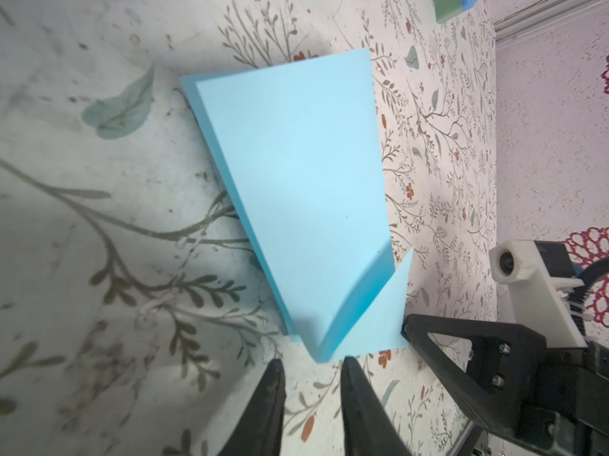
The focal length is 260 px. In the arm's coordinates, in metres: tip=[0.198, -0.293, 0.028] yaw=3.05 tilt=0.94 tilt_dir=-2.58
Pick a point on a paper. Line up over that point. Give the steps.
Paper: pixel (287, 121)
Going straight down, the gripper lands at: (271, 354)
Error right in the image ≈ -0.003 m
Error up in the image ≈ 0.091 m
Image right, in the arm's axes = (cos(yaw), sin(yaw)) = (cos(3.05), sin(3.05)) = (-0.996, 0.091)
Image up, in the arm's axes = (-sin(yaw), cos(yaw)) = (-0.091, -0.996)
Move = error right × image right + error up × image up = -0.003 × (-0.996, 0.091) + 0.091 × (-0.091, -0.996) = (-0.005, -0.091) m
Target = tip + move = (0.198, -0.293) + (-0.005, -0.091) = (0.193, -0.384) m
Length of the move = √((-0.005)² + (-0.091)²) = 0.091 m
Already lined up (within 0.02 m)? 0.091 ≥ 0.02, so no
